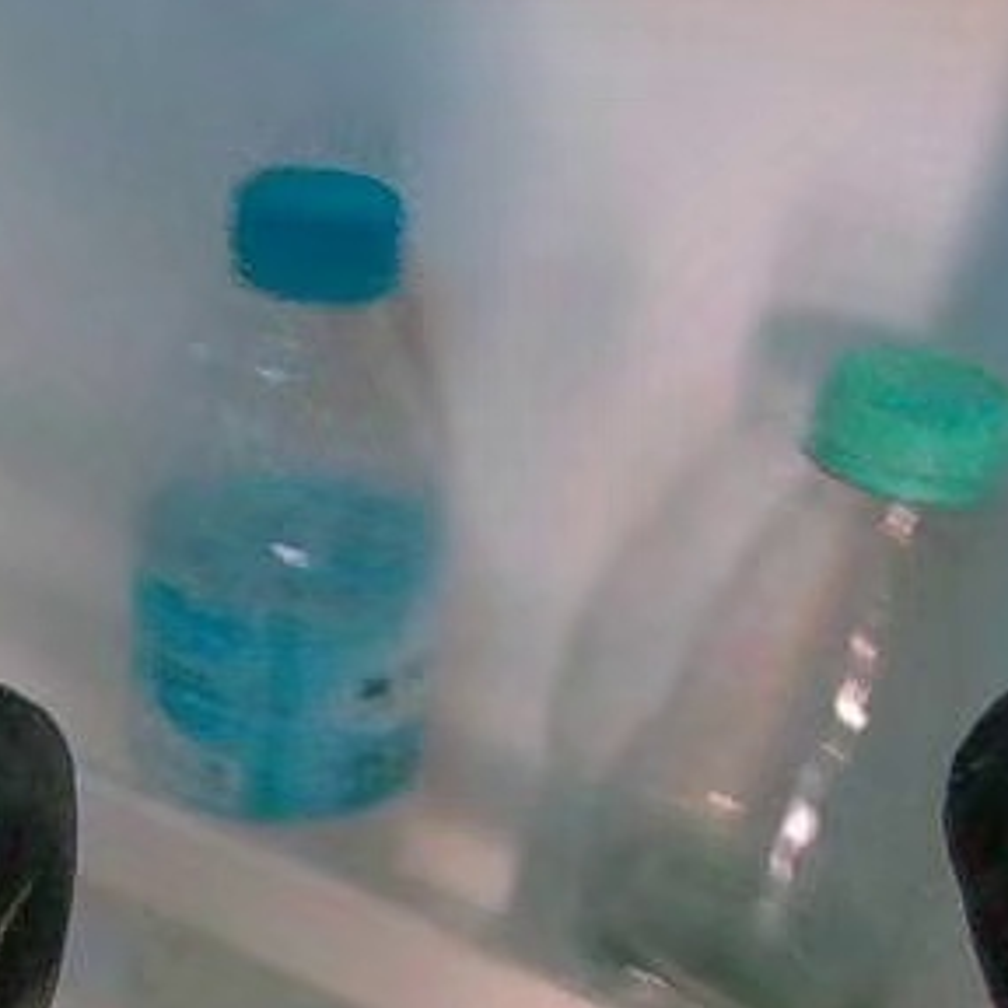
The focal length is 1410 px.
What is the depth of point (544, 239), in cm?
25.4
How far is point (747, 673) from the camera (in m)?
0.266
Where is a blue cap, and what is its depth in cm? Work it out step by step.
Location: (309, 229)
Opposite edges: (231, 228), (399, 242)
Apparent size = sqrt((399 - 231)^2 + (242 - 228)^2) = 169 px
Actual size: about 2.8 cm
Distance = focal length * actual size / apparent size = 1410 * 2.8 / 169 = 23.4 cm
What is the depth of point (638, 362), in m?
0.256
